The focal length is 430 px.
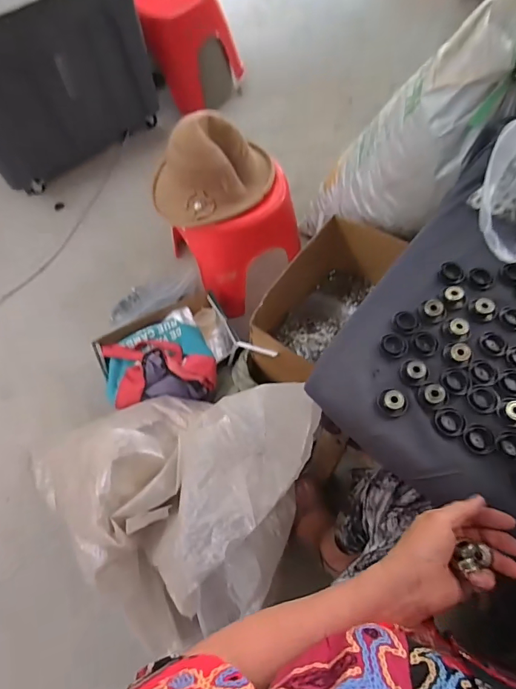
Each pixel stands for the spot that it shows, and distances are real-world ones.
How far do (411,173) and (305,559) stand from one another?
76.2cm

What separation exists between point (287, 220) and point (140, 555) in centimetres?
76.8

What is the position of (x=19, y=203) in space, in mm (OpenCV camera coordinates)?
(-733, -428, 1393)

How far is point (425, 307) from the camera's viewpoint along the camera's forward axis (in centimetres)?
52.9

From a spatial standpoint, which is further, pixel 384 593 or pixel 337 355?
pixel 337 355

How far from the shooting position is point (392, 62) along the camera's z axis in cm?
163.7

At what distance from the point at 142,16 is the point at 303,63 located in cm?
64.6

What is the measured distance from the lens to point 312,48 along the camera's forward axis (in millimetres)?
1819

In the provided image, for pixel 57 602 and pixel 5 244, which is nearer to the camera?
pixel 57 602

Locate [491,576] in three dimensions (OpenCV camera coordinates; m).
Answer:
(0.212, 0.211, 0.362)

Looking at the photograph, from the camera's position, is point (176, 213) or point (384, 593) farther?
point (176, 213)

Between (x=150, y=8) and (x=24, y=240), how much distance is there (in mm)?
824

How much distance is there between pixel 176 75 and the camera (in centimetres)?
146.5

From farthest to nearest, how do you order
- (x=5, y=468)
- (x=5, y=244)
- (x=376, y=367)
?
(x=5, y=244) > (x=5, y=468) > (x=376, y=367)

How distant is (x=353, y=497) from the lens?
62.3 centimetres

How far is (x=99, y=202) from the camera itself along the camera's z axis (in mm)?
1373

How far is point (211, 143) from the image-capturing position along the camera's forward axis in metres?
0.92

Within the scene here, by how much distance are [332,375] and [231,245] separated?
1.815ft

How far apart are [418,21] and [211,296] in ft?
5.10

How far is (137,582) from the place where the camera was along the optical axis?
687mm

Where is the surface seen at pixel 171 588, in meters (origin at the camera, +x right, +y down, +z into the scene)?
(-0.110, 0.311, 0.523)

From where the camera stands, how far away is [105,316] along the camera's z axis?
1115 mm

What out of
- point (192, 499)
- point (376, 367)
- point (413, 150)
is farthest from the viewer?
point (413, 150)
